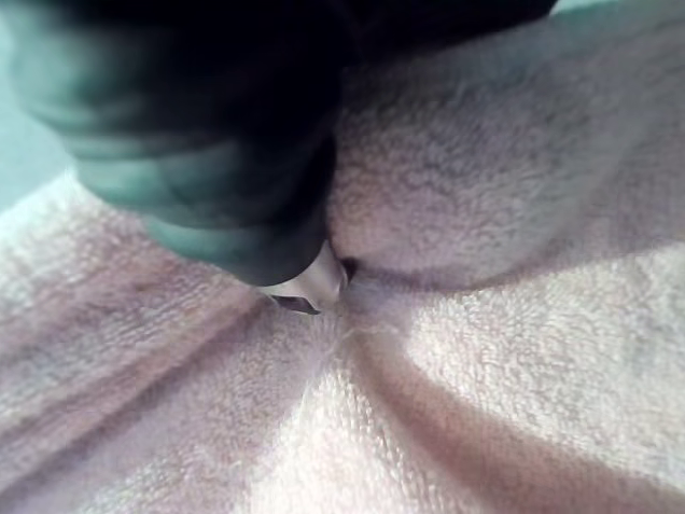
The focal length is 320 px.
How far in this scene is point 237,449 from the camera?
0.087 meters

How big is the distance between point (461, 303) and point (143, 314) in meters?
0.078

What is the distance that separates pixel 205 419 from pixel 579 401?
0.097 metres

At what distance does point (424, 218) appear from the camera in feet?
0.263

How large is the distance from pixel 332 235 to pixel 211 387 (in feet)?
0.174

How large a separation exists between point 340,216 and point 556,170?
0.055 m

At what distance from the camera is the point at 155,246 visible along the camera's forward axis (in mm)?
61

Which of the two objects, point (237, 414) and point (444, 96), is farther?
point (237, 414)

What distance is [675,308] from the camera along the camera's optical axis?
84 millimetres

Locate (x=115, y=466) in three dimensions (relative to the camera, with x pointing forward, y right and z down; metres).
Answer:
(0.079, -0.058, 0.053)

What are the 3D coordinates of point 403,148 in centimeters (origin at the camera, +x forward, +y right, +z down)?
(7.1, 1.3, -2.3)

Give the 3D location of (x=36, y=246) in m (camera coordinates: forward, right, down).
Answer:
(0.067, -0.065, -0.002)

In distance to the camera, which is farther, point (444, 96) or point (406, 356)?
point (406, 356)

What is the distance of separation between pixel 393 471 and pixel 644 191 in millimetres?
98

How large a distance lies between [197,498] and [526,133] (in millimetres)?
125

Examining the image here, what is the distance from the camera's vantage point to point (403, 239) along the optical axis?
0.082 m

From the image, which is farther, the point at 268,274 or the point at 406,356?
the point at 406,356

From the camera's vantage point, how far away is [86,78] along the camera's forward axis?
33 millimetres

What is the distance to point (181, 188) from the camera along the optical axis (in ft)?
0.149

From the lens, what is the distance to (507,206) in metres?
0.082

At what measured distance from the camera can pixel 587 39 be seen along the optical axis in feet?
0.225
